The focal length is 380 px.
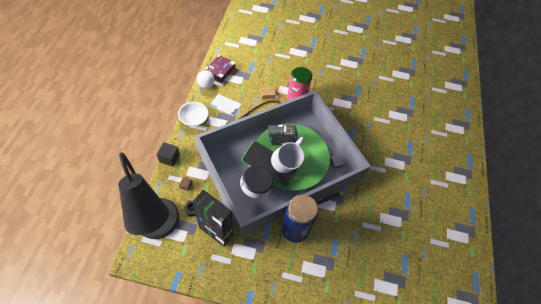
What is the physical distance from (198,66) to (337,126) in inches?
54.54

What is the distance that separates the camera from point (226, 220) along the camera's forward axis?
862 mm

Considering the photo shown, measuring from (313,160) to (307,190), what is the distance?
0.100 metres

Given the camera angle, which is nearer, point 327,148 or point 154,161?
point 327,148

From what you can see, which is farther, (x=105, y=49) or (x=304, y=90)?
(x=105, y=49)

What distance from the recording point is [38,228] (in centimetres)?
171.9

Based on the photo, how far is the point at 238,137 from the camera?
1.166 m

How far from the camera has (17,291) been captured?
1579 millimetres

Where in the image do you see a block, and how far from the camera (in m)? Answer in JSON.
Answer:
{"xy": [268, 92], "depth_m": 1.245}

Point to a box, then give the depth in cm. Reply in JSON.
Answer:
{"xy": [221, 68], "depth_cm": 127.6}

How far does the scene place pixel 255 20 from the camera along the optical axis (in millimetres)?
1445

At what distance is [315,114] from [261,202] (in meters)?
0.356

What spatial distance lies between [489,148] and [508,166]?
0.138 metres

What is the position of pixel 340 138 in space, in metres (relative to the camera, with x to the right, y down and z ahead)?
(0.208, -0.041, 1.141)

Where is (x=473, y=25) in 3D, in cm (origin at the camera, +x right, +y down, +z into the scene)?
(80.6, -50.6, 151.9)

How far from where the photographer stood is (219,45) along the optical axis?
1365 millimetres

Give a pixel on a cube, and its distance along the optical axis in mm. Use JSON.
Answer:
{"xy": [168, 154], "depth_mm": 1071}

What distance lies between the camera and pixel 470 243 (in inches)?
41.09

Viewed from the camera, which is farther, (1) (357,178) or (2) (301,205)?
(1) (357,178)

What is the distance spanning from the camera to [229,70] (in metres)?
1.281
